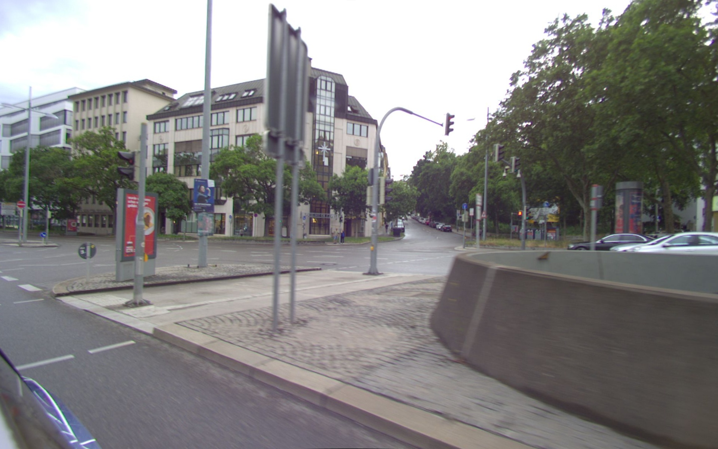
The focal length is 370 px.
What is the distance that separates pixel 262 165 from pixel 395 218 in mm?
29896

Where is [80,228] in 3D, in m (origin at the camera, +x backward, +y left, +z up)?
(-67.92, 49.76, -0.85)

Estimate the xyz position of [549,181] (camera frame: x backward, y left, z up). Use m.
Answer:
(-36.07, -18.96, 3.95)

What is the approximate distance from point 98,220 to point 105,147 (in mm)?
18237

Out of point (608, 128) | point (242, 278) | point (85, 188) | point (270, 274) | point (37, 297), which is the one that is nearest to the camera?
point (37, 297)

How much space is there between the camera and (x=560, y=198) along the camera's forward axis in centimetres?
3939

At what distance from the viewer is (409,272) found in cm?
1400

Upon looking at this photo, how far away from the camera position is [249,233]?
51.1 m

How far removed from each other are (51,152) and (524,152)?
7233cm

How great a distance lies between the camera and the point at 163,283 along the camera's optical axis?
10050 millimetres

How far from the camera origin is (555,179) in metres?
36.2

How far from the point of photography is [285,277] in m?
12.0

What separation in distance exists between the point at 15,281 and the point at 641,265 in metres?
16.4

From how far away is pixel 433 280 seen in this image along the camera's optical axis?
33.6ft

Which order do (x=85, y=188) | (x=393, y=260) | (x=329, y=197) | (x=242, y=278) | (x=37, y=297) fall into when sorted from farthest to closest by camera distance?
1. (x=85, y=188)
2. (x=329, y=197)
3. (x=393, y=260)
4. (x=242, y=278)
5. (x=37, y=297)

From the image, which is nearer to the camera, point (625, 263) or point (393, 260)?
point (625, 263)

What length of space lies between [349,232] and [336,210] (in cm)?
1211

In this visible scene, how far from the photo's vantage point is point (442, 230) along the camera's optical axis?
75474mm

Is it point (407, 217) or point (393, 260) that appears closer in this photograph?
point (393, 260)

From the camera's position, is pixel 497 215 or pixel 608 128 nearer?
pixel 608 128

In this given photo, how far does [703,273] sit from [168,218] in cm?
6091

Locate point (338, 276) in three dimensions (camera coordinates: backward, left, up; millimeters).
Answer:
(-12098, 477, -1671)

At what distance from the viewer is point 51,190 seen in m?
53.7
